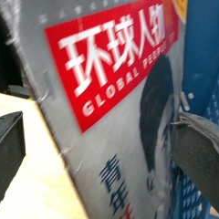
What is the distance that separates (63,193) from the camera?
0.946 ft

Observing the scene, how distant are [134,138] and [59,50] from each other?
0.078m

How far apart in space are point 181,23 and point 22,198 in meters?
0.307

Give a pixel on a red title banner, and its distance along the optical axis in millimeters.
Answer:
(108, 68), 110 millimeters

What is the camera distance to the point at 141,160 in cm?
14.8

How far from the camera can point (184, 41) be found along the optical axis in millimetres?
242

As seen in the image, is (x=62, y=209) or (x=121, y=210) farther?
(x=62, y=209)

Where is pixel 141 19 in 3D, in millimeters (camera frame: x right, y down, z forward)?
(21, -61, 138)

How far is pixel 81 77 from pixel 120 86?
0.102 ft

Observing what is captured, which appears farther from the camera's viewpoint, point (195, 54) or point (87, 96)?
point (195, 54)

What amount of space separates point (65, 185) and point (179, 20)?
267 mm

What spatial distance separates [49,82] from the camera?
82 millimetres

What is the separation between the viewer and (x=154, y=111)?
164 millimetres

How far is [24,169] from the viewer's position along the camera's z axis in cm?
31.9

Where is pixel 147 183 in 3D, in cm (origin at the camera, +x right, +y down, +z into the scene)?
(2.9, 5.8, 15.9)

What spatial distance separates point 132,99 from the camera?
132 millimetres

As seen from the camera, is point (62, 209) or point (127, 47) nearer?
point (127, 47)

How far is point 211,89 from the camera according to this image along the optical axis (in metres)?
0.266
